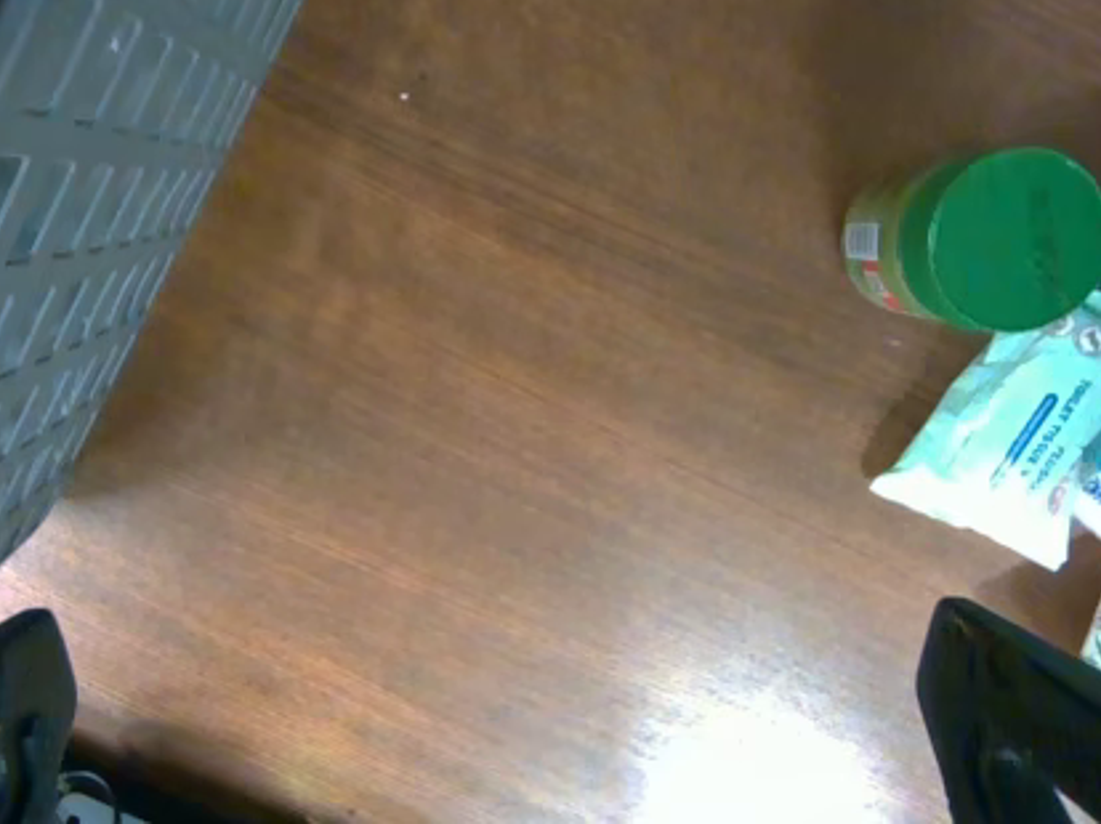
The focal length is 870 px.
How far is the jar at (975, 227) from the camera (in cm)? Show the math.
Actual span ≈ 6.2 cm
Opposite edges: (962, 161), (996, 330)
Span in the image = √((996 − 962)² + (330 − 161)²) = 172 px
Depth = focal length × actual span ÷ span in the image = 870 × 6.2 ÷ 172 = 31.4 cm
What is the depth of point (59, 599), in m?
0.41
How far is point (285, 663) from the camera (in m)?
0.41
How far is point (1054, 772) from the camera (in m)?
0.07
